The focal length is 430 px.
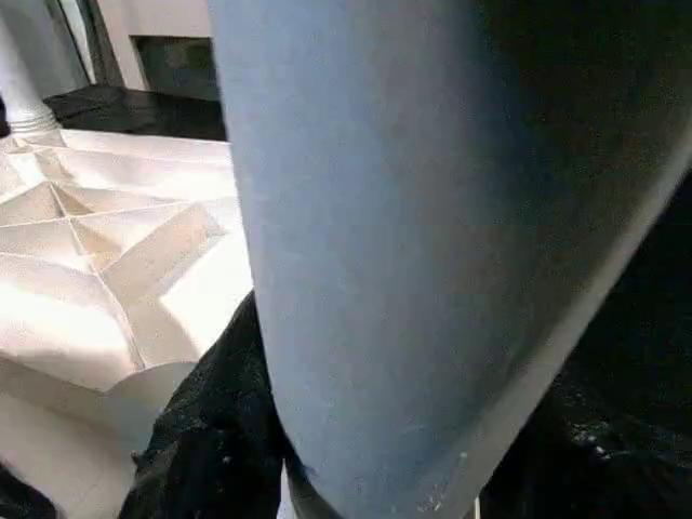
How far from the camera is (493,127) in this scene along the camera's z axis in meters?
0.036

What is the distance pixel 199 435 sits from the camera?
6.6 centimetres

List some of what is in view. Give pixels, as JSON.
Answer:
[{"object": "ribbed underside", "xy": [98, 237]}]

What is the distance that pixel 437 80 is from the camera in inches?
1.38
